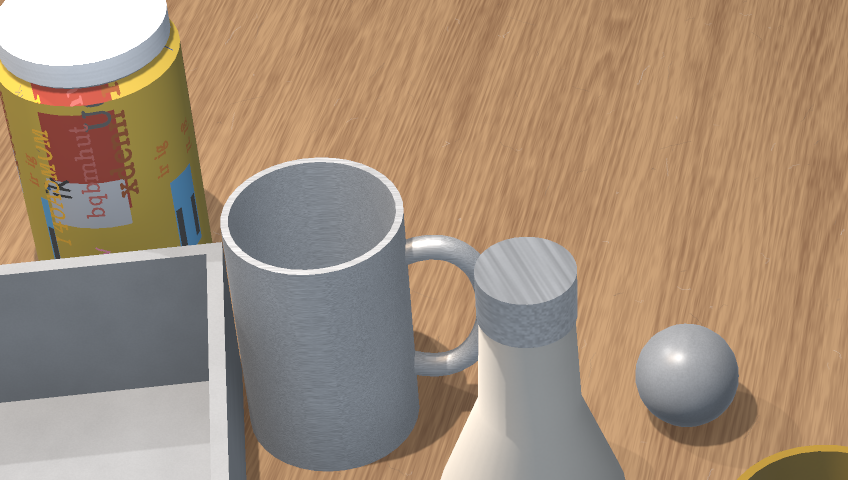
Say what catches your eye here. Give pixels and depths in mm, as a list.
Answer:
- jar (101,126): 853 mm
- ball (687,375): 844 mm

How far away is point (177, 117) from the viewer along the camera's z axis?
0.879 m

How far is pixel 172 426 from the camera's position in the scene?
34.88 inches

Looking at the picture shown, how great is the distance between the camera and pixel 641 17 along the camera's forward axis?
1104 mm

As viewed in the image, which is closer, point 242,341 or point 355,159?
point 242,341

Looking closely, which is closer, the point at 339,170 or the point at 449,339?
the point at 339,170

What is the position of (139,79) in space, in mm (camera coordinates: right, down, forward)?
(-117, -66, 852)

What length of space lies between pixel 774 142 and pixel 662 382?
21.2 centimetres

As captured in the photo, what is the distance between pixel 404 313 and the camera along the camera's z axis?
83.9 centimetres

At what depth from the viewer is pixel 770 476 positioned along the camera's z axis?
0.710 metres

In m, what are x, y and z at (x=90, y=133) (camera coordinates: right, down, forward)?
(-0.137, -0.044, 0.854)

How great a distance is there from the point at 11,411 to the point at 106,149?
127 mm

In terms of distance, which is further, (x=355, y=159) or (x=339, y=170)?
(x=355, y=159)

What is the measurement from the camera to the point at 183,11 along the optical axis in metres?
1.133

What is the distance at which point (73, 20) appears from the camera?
857mm

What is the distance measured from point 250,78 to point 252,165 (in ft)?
0.241

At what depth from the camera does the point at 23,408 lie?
0.899 m

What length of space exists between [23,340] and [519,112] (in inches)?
11.55
